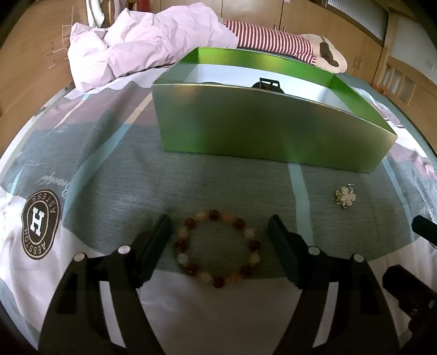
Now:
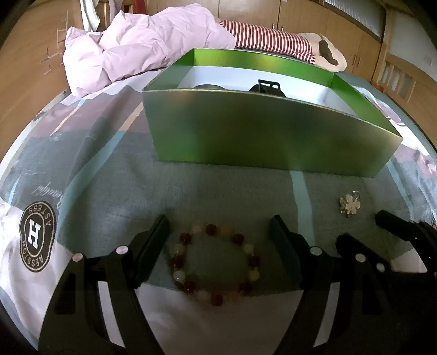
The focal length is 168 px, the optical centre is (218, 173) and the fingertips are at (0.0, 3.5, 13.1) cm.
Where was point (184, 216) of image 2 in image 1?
[188, 203]
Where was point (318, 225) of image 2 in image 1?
[315, 215]
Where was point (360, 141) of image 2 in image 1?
[357, 138]
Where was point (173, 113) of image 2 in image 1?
[180, 106]
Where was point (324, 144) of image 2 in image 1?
[322, 140]
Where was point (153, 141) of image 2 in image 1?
[160, 132]
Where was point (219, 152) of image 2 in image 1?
[222, 145]
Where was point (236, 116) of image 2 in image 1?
[238, 109]
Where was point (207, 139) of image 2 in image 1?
[211, 132]
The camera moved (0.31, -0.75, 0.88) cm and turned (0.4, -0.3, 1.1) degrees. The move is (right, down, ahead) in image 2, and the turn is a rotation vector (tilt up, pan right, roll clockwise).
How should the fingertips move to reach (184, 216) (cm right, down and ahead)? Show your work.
Same point in image 1: (188, 203)
Lens distortion: too large to triangulate
Depth ≈ 11.9 cm
Right of the camera ≈ -2.5 cm
Down from the camera ≈ 3.2 cm
Offset = (right, down, depth) - fingertips = (-2.5, 3.2, 11.9) - (0.0, 3.5, 13.1) = (-2.5, -0.3, -1.2) cm
Is that point where the fingertips would close? maybe
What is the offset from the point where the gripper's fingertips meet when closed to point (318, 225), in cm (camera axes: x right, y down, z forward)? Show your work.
Same point in image 1: (315, 215)
Lens distortion: too large to triangulate
Depth ≈ 11.6 cm
Right of the camera ≈ 8.3 cm
Down from the camera ≈ 4.3 cm
Offset = (right, down, depth) - fingertips = (8.3, 4.3, 11.6) - (0.0, 3.5, 13.1) = (8.3, 0.8, -1.5) cm
Is that point where the fingertips would close? no
